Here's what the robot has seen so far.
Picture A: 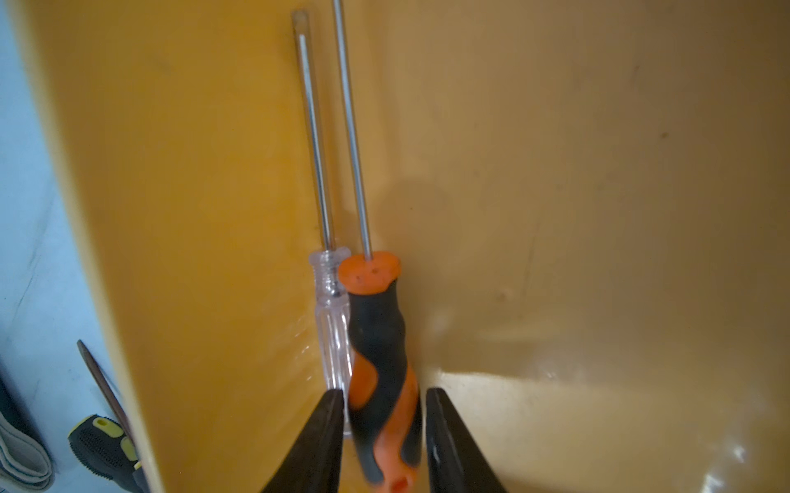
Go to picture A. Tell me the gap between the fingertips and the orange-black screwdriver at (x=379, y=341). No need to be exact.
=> 3cm.
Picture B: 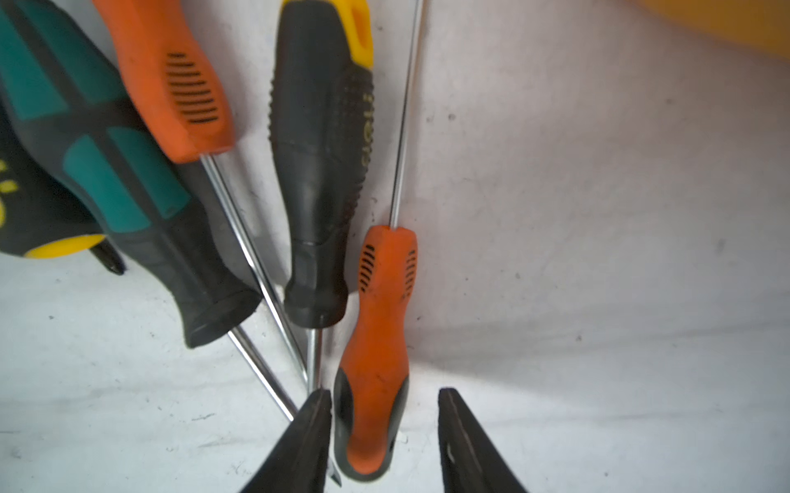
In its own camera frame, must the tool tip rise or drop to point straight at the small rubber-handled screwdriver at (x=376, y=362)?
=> Up.
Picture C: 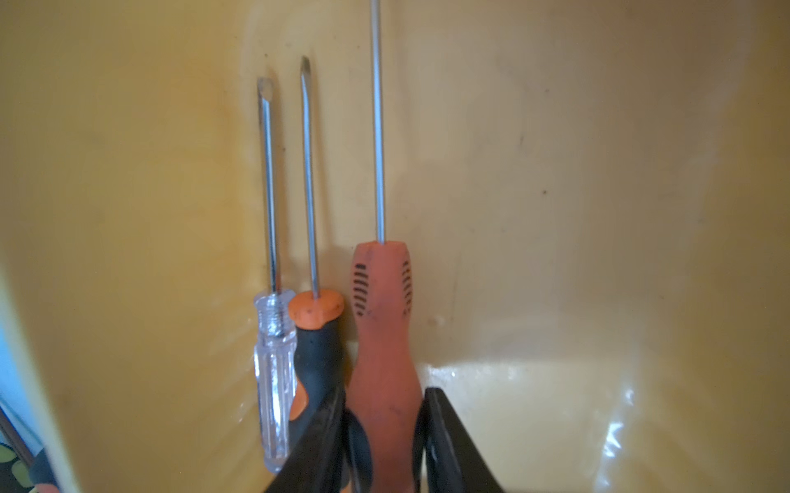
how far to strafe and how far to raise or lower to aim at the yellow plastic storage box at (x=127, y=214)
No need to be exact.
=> Left: 6cm, up: 6cm.
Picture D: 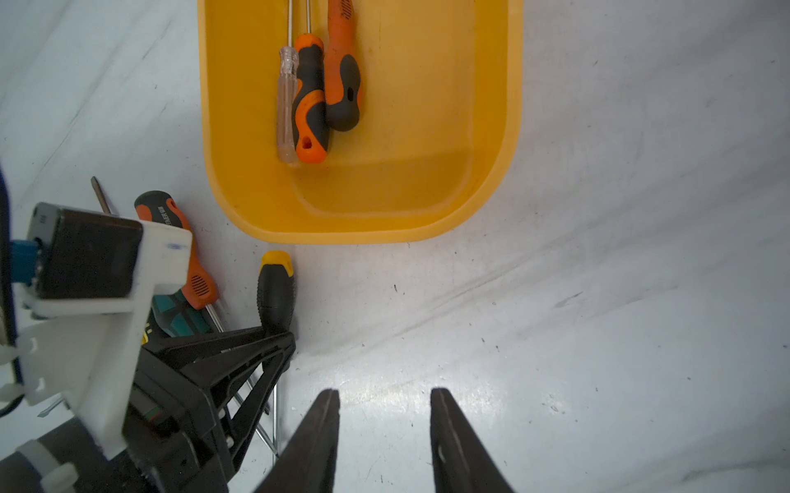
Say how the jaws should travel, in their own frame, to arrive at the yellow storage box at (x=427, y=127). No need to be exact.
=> Right: 3cm, up: 7cm, forward: 13cm.
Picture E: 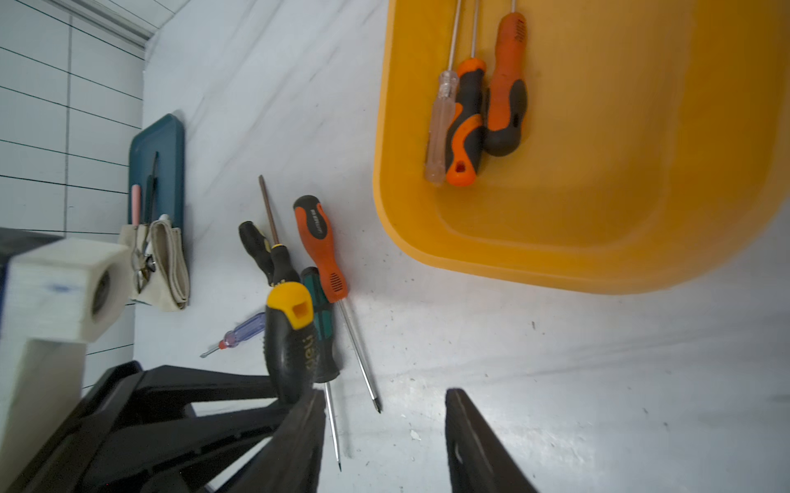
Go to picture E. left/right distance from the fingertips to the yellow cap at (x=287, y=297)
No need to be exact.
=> Left: 5cm.
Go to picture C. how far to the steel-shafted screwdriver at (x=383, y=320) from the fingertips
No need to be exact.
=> 4cm.
